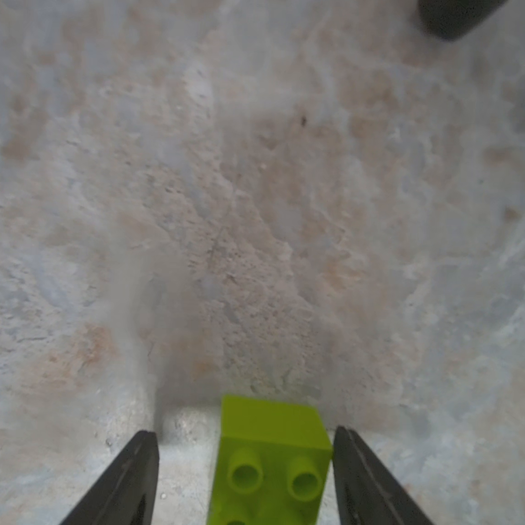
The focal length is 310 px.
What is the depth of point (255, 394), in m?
0.103
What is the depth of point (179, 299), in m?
0.097
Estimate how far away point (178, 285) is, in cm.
9.6
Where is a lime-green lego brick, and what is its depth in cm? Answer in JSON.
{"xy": [276, 448], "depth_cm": 8.4}
